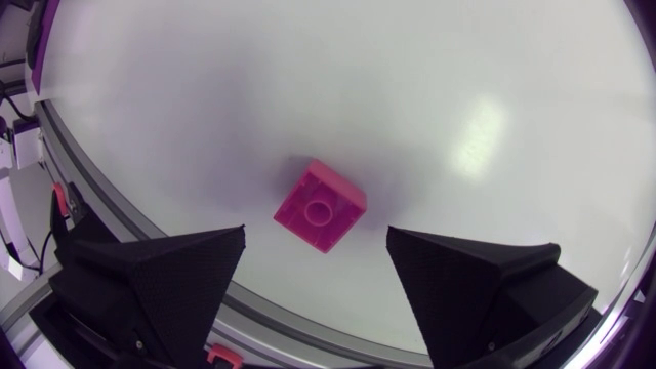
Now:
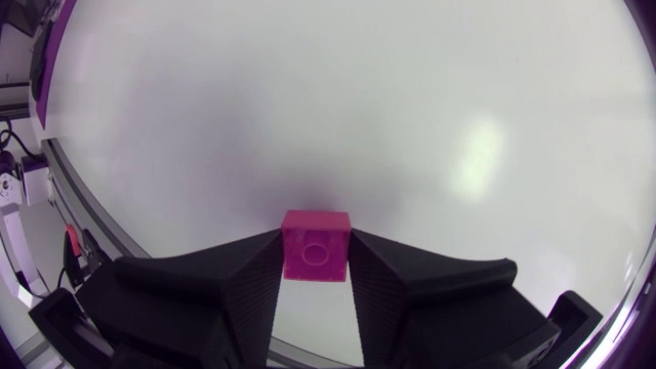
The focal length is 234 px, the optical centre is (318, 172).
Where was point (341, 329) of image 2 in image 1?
[343, 290]
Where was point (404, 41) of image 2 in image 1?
out of view
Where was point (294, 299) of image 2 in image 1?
[291, 252]
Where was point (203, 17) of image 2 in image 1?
out of view
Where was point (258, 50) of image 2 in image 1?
out of view
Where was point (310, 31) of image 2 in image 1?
out of view
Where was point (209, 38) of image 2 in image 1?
out of view
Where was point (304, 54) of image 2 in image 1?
out of view
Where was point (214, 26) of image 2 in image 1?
out of view
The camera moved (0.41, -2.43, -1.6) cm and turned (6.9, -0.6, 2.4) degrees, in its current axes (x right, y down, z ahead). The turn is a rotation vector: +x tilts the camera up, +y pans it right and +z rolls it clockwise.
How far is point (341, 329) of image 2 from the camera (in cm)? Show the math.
In image 1: (343, 290)
Lens distortion: too large to triangulate
Estimated depth ≈ 14.9 cm
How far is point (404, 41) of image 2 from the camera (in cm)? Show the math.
In image 1: out of view, so can't triangulate
Estimated depth ≈ 11.0 cm
